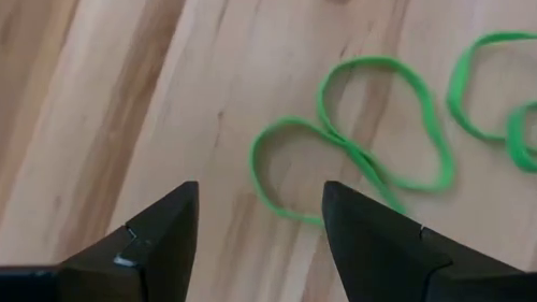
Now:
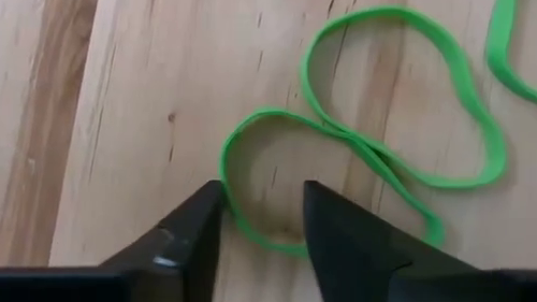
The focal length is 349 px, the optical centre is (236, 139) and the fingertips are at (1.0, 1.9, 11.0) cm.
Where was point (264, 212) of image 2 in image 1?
[279, 193]
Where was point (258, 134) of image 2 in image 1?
[279, 136]
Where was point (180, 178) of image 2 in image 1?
[221, 161]
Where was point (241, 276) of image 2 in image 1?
[257, 233]
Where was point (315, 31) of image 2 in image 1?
[330, 67]
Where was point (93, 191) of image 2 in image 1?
[155, 161]
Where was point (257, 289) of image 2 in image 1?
[268, 242]
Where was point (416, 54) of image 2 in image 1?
[398, 93]
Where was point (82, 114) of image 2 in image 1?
[155, 103]
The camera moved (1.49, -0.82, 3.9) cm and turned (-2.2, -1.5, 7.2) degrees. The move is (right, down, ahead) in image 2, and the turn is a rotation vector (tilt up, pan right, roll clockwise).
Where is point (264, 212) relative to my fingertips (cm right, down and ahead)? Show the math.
Match in image 1: (279, 193)
Lens distortion: small
Without the rotation = (279, 193) rotated by (2.2, 1.5, -7.2) degrees = (294, 173)
Disparity in y = 173 − 212 = -39 px
Pixels from centre = 173 − 139 = 34 px
Depth = (focal length × move down − pixels from centre × move ahead) / disparity = (349 × (-0.82) − 34 × 3.9) / (-39) = (-286.18 − 132.6) / (-39) = -418.78 / (-39) = 10.7 cm
Right of the camera = (x − centre x) × depth / focal length = (264 − 236) × 10.7 / 349 = 0.9 cm
Down from the camera = (y − centre y) × depth / focal length = (212 − 139) × 10.7 / 349 = 2.2 cm
Offset = (right, down, depth) − fingertips = (0.9, 2.2, 10.7) − (1.0, 1.9, 11.0) = (-0.1, 0.3, -0.3) cm
Between the fingers? yes
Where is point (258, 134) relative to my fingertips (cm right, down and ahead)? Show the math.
Match in image 1: (279, 136)
Lens distortion: small
Without the rotation = (279, 136) rotated by (2.2, 1.5, -7.2) degrees = (287, 117)
Disparity in x = 287 − 258 = 29 px
Pixels from centre = 287 − 236 = 51 px
Depth = (focal length × move right − pixels from centre × move ahead) / disparity = (349 × 1.49 − 51 × 3.9) / 29 = (520.01 − 198.9) / 29 = 321.11 / 29 = 11.1 cm
Right of the camera = (x − centre x) × depth / focal length = (258 − 236) × 11.1 / 349 = 0.7 cm
Down from the camera = (y − centre y) × depth / focal length = (134 − 139) × 11.1 / 349 = -0.2 cm
Offset = (right, down, depth) − fingertips = (0.7, -0.2, 11.1) − (1.0, 1.9, 11.0) = (-0.3, -2.1, 0.1) cm
Between the fingers? no
